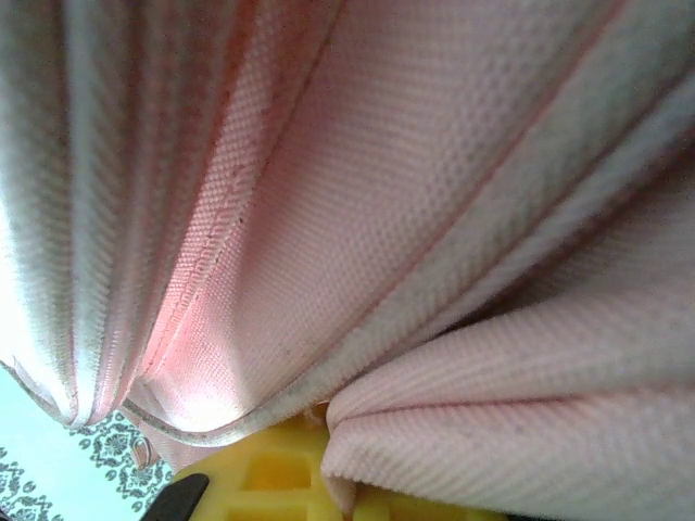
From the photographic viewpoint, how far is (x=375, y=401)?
0.063m

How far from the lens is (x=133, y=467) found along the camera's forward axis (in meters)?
0.638

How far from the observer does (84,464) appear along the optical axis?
2.011 ft

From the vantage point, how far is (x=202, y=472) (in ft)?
0.210

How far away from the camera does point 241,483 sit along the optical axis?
0.203ft

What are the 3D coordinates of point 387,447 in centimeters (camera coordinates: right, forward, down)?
(0.5, 5.6, 2.5)

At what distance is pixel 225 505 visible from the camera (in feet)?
0.185

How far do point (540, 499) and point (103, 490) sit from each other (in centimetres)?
74.9

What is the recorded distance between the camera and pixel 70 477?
600 millimetres

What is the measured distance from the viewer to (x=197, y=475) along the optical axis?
0.063 metres

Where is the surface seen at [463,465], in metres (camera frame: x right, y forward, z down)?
(0.013, 0.050, 0.024)

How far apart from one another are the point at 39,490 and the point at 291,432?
716mm

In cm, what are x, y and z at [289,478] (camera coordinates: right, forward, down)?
(-1.0, 7.1, 3.7)

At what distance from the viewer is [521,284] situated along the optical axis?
0.195 ft

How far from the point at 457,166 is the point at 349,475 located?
0.045 m
